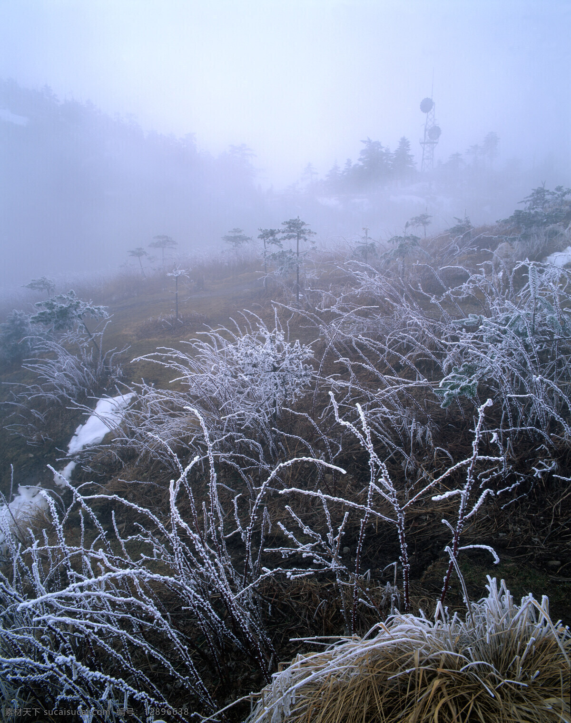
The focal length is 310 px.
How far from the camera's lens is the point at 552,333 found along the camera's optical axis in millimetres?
2283

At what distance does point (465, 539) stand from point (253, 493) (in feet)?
3.68

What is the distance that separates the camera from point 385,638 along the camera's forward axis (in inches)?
28.6

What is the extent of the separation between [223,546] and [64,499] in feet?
7.25

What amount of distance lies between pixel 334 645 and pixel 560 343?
8.39ft

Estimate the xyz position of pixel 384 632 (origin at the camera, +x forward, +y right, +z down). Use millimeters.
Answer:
(785, 253, 691)

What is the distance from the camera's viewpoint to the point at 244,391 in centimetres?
243

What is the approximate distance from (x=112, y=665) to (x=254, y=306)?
554cm

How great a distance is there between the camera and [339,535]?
938mm

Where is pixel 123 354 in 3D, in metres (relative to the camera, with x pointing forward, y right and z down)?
(4.91, -2.59, -0.11)

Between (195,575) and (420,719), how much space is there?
0.73m

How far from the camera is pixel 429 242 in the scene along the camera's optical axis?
8.45 meters

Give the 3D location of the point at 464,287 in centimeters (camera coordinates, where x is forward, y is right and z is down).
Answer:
(297, 172, -71)

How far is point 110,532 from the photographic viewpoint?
2.01m

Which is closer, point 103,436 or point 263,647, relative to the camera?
point 263,647

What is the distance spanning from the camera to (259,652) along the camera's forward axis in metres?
0.94

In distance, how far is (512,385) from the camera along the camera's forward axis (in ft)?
6.48

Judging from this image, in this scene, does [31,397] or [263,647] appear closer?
[263,647]

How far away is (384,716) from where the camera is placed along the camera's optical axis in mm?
658

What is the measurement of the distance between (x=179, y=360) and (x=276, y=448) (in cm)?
274

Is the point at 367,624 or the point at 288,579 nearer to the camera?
the point at 367,624

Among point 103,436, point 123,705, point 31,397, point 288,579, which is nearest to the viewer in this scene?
point 123,705

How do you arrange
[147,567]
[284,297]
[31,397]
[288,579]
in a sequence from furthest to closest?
[284,297]
[31,397]
[147,567]
[288,579]
